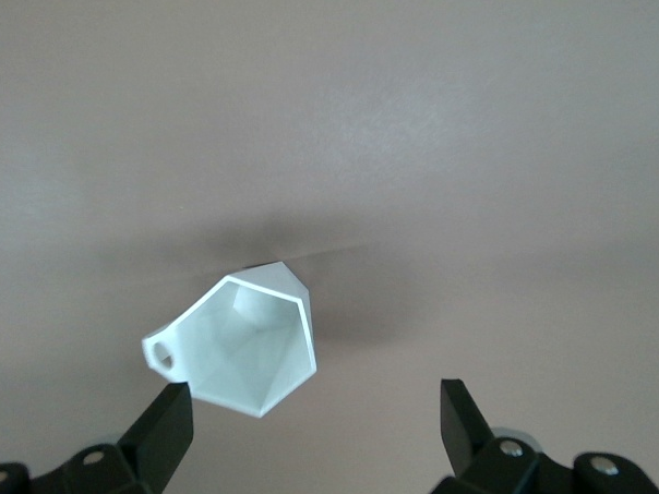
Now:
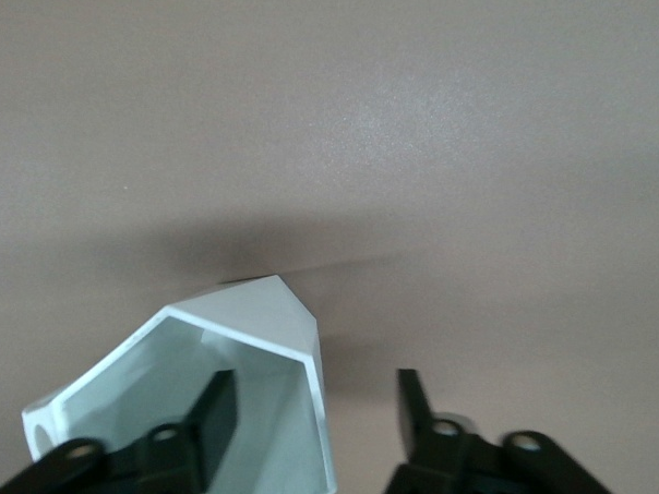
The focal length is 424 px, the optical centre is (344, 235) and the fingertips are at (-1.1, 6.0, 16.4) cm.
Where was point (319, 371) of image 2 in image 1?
[309, 319]
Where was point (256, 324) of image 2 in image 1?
[275, 285]
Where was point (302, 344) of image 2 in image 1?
[298, 298]
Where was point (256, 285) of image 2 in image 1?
[270, 266]
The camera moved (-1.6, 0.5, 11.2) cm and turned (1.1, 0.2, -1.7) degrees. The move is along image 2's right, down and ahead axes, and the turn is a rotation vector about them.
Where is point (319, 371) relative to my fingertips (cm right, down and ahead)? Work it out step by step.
In image 1: (309, 319)
Lens distortion: small
With the camera's turn undone = (309, 319) rotated by (-1.1, -0.2, 1.7) degrees = (305, 326)
Parallax in y = 326 - 371 = -45 px
Pixels from centre = 326 - 235 = 91 px
Depth = (focal length · move down - pixels from centre · move ahead) / parallax = (424 · 0.5 - 91 · 11.2) / (-45) = (212 - 1019.2) / (-45) = -807.2 / (-45) = 17.9 cm
Right of the camera = (x - centre x) · depth / focal length = (319 - 344) · 17.9 / 424 = -1.1 cm
Down from the camera = (y - centre y) · depth / focal length = (371 - 235) · 17.9 / 424 = 5.7 cm
From the fingertips = (right, down, depth) - fingertips = (-1.1, 5.7, 17.9) - (-1.1, 6.0, 16.4) = (0.0, -0.3, 1.5) cm
Would the fingertips close on that exact spot? no
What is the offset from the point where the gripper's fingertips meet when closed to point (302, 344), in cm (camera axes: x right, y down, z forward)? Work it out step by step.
In image 1: (298, 298)
Lens distortion: small
With the camera's turn undone = (298, 298) rotated by (-1.1, -0.2, 1.7) degrees = (294, 305)
Parallax in y = 305 - 344 = -39 px
Pixels from centre = 305 - 235 = 70 px
Depth = (focal length · move down - pixels from centre · move ahead) / parallax = (424 · 0.5 - 70 · 11.2) / (-39) = (212 - 784) / (-39) = -572 / (-39) = 14.7 cm
Right of the camera = (x - centre x) · depth / focal length = (302 - 344) · 14.7 / 424 = -1.5 cm
Down from the camera = (y - centre y) · depth / focal length = (344 - 235) · 14.7 / 424 = 3.8 cm
From the fingertips = (right, down, depth) - fingertips = (-1.5, 3.8, 14.7) - (-1.1, 6.0, 16.4) = (-0.4, -2.2, -1.7) cm
Would the fingertips close on that exact spot? no
